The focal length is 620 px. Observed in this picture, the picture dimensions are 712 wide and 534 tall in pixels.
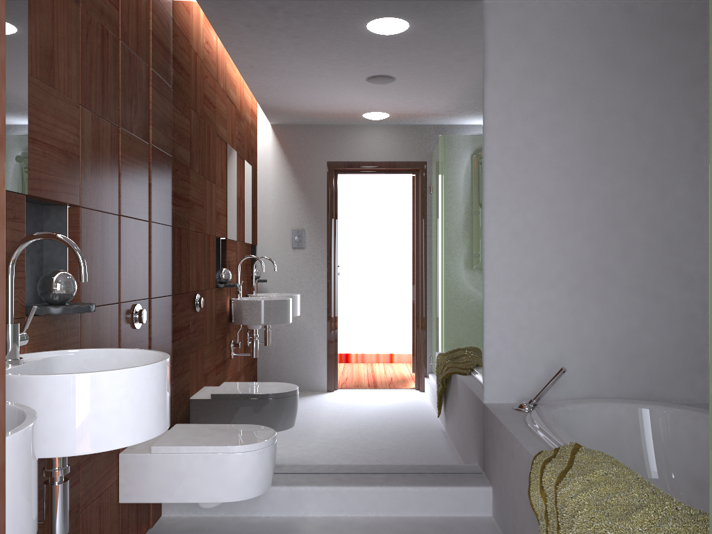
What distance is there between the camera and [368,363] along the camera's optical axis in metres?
2.85

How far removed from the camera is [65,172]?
1819mm

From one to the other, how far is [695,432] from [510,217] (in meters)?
1.19

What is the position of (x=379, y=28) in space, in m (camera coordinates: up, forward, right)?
(1.10, 2.85, 0.11)

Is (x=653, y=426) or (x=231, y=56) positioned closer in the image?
(x=653, y=426)

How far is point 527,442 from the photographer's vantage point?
222 cm

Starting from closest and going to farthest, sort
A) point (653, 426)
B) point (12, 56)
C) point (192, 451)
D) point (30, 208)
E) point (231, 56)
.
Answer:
1. point (12, 56)
2. point (30, 208)
3. point (192, 451)
4. point (653, 426)
5. point (231, 56)

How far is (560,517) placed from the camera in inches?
65.9

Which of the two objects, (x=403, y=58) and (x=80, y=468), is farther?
(x=403, y=58)

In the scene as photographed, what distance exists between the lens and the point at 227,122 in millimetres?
2845

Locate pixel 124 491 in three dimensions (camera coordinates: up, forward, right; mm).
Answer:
(-806, 2218, -832)

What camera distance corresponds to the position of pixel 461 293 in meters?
2.85

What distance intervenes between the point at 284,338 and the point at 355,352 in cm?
33

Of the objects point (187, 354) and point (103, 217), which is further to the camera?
point (187, 354)

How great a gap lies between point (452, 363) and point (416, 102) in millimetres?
1214

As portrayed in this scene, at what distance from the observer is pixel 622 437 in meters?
2.69

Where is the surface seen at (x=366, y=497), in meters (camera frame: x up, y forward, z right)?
(-1.00, 2.69, 0.05)

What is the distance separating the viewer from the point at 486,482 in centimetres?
274

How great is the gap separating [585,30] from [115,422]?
264cm

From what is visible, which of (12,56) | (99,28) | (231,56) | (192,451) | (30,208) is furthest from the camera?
(231,56)

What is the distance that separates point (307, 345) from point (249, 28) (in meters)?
1.49

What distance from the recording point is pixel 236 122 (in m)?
2.84

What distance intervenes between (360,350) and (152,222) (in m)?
1.08
